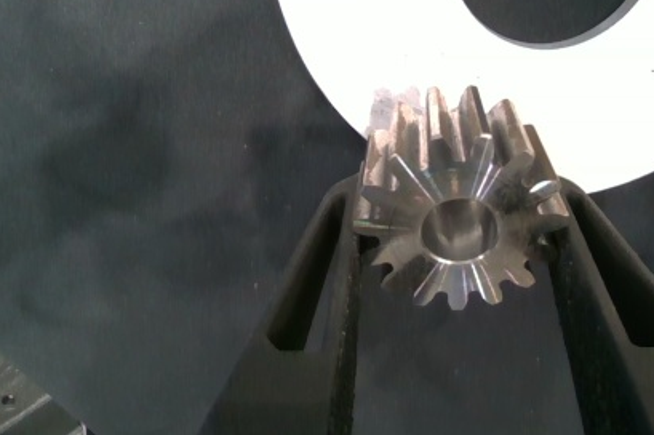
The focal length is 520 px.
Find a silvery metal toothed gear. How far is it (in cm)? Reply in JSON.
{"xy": [461, 203], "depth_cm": 10.2}
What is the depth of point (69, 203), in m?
0.169
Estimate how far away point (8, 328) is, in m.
0.197
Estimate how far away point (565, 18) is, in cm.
13.3
